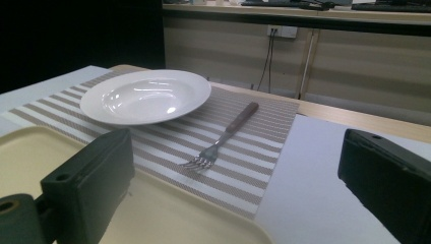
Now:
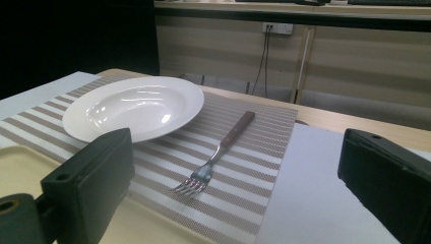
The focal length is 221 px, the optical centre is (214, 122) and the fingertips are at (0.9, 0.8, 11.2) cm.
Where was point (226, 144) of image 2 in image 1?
[231, 130]
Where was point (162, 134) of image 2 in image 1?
[171, 118]
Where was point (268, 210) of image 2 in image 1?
[270, 186]
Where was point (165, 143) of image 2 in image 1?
[173, 128]
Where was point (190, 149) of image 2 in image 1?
[197, 134]
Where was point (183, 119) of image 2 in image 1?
[191, 106]
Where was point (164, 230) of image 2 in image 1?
[174, 198]
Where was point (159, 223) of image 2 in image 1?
[170, 191]
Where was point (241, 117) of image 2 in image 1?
[245, 107]
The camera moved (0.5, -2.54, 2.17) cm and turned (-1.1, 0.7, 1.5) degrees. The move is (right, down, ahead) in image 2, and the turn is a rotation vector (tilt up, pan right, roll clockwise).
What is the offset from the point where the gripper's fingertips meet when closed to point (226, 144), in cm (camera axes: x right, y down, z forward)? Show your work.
Match in image 1: (231, 130)
Lens distortion: small
With the camera's turn undone = (231, 130) rotated by (1.1, -0.7, -1.5) degrees = (228, 125)
Parallax in y = 125 - 144 = -19 px
Pixels from centre = 125 - 122 = 3 px
Depth = (focal length * move down - pixels from centre * move ahead) / parallax = (221 * (-2.54) - 3 * 2.17) / (-19) = (-561.34 - 6.51) / (-19) = -567.85 / (-19) = 29.9 cm
Right of the camera = (x - centre x) * depth / focal length = (226 - 214) * 29.9 / 221 = 1.6 cm
Down from the camera = (y - centre y) * depth / focal length = (144 - 122) * 29.9 / 221 = 3.0 cm
Offset = (right, down, depth) - fingertips = (1.6, 3.0, 29.9) - (0.9, 0.8, 11.2) = (0.7, 2.2, 18.7) cm
Would the fingertips close on that exact spot? no
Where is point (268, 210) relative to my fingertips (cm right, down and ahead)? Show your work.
Match in image 1: (270, 186)
Lens distortion: small
With the camera's turn undone = (270, 186) rotated by (1.1, -0.7, -1.5) degrees = (268, 180)
Parallax in y = 180 - 210 = -30 px
Pixels from centre = 180 - 122 = 58 px
Depth = (focal length * move down - pixels from centre * move ahead) / parallax = (221 * (-2.54) - 58 * 2.17) / (-30) = (-561.34 - 125.86) / (-30) = -687.2 / (-30) = 22.9 cm
Right of the camera = (x - centre x) * depth / focal length = (268 - 214) * 22.9 / 221 = 5.6 cm
Down from the camera = (y - centre y) * depth / focal length = (210 - 122) * 22.9 / 221 = 9.1 cm
Offset = (right, down, depth) - fingertips = (5.6, 9.1, 22.9) - (0.9, 0.8, 11.2) = (4.7, 8.3, 11.7) cm
Would the fingertips close on that exact spot? no
